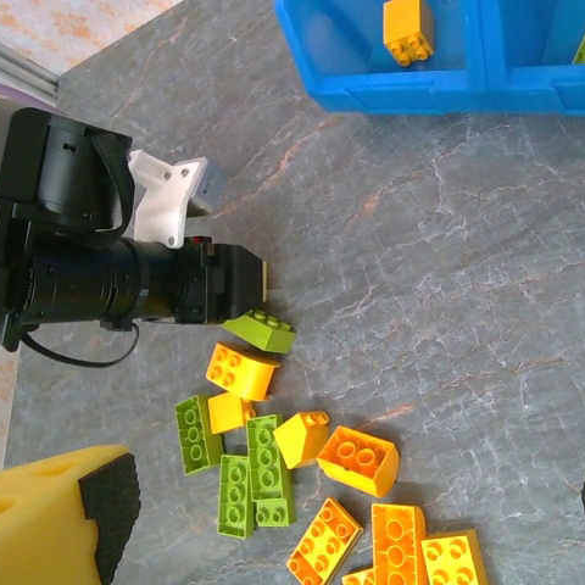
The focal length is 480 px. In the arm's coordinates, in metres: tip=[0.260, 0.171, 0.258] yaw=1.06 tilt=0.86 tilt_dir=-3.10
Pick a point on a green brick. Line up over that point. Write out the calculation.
Green brick: pixel (262, 327)
Spot straight below the gripper: (562, 425)
Offset right in the image ≈ -0.217 m
Offset up in the image ≈ 0.076 m
Image right, in the arm's axes = (cos(yaw), sin(yaw)) = (cos(1.06), sin(1.06)) = (0.489, 0.872)
Image up, in the arm's axes = (-sin(yaw), cos(yaw)) = (-0.872, 0.489)
Move = offset right × image right + offset up × image up = -0.217 × (0.489, 0.872) + 0.076 × (-0.872, 0.489) = (-0.172, -0.152) m
New position = tip + move = (0.260, 0.171) + (-0.172, -0.152) = (0.088, 0.019) m
Distance to move = √((-0.172)² + (-0.152)²) = 0.230 m
Lined up already (within 0.02 m)? 0.230 ≥ 0.02, so no
